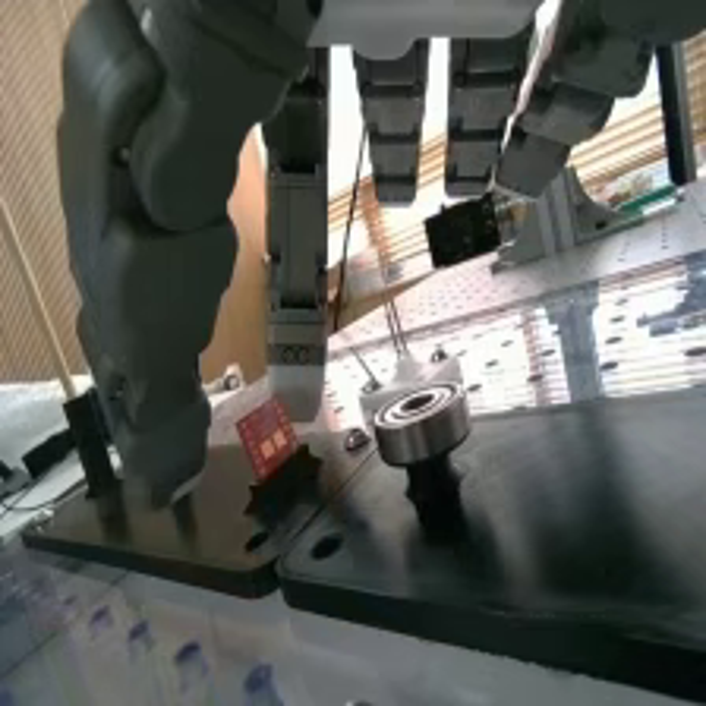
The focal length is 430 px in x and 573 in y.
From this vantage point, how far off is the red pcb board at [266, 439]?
~14.3 cm

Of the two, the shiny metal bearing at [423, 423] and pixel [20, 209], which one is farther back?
Pixel [20, 209]

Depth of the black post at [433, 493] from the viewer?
~10.4 cm

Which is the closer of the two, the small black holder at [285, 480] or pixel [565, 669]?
Pixel [565, 669]

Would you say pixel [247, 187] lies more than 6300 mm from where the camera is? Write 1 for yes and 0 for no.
0

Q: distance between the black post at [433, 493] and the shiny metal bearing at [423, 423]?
~1.5 cm

